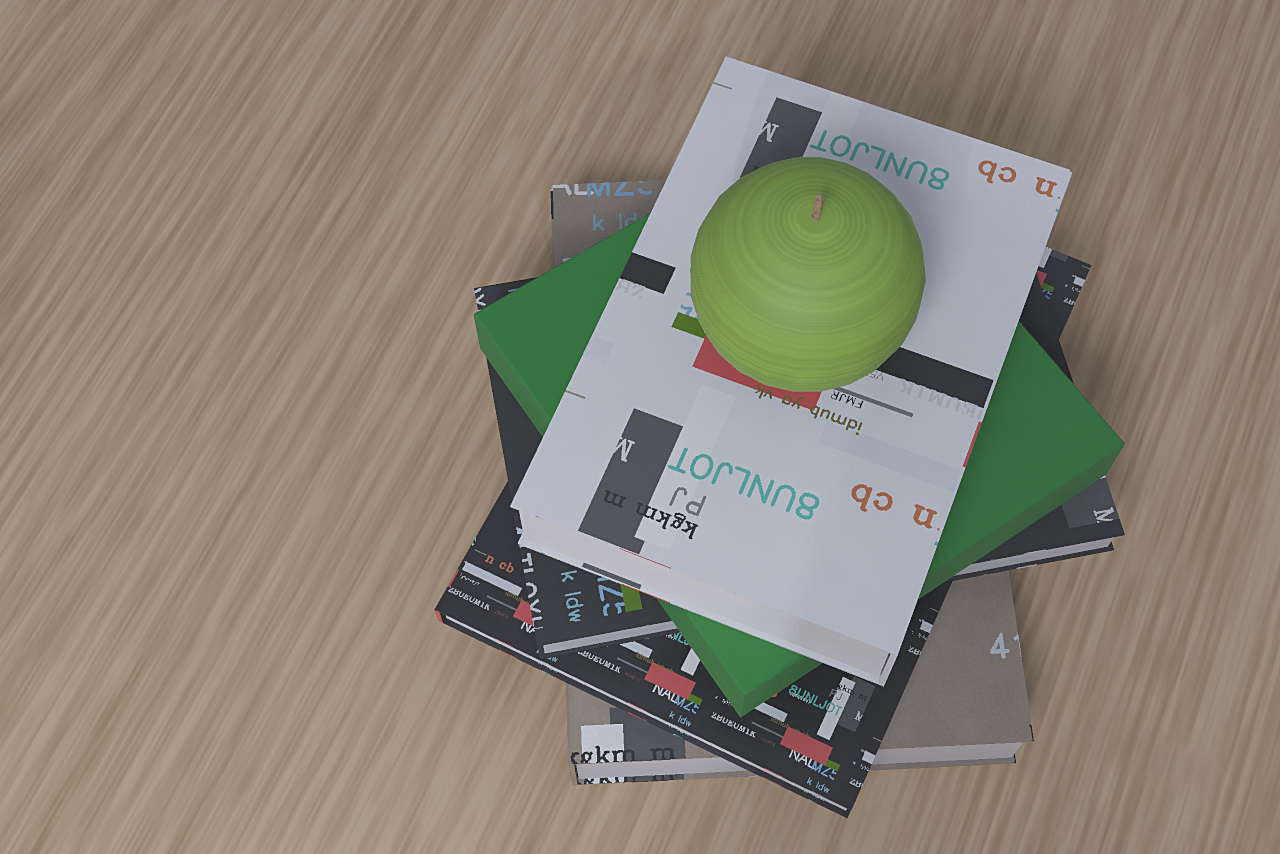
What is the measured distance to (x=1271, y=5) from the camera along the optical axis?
754mm

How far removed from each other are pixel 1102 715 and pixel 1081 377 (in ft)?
0.455

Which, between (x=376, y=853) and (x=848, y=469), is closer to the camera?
(x=848, y=469)

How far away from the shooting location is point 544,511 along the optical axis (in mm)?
522

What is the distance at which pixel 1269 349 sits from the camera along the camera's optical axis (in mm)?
681

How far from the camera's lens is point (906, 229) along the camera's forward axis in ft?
1.638

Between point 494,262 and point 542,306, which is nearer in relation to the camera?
point 542,306

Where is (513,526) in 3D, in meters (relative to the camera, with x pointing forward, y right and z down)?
(0.602, -0.045, 0.036)

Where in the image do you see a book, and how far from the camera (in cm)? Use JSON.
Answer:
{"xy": [774, 466], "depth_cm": 52.8}

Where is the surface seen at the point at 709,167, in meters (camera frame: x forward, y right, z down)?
(0.574, 0.024, -0.088)

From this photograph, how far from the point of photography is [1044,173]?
1.878ft

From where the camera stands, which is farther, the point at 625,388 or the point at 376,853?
the point at 376,853

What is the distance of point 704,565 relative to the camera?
514 millimetres

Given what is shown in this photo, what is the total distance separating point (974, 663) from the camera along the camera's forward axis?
0.594 m

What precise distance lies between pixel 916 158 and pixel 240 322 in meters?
0.286

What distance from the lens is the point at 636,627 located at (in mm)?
570

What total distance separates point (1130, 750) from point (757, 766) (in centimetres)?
14.3

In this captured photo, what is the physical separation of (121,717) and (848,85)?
15.68 inches
